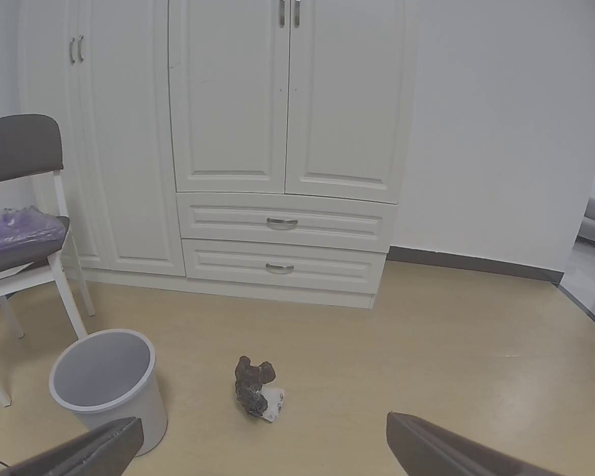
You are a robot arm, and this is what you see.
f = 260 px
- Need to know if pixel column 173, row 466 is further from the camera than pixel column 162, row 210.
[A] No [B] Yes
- [A] No
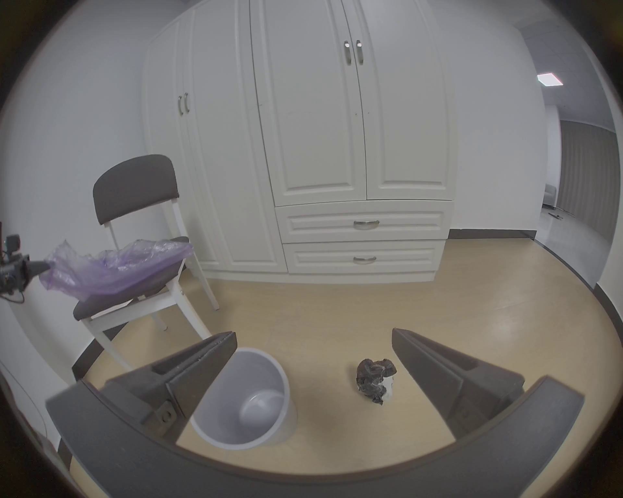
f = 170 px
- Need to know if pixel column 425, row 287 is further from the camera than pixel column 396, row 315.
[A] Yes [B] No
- [A] Yes
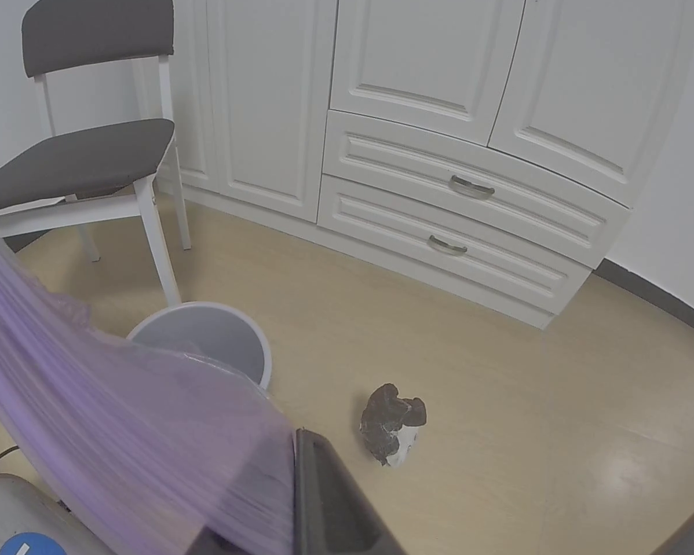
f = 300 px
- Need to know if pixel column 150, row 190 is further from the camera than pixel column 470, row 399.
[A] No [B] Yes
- [A] No
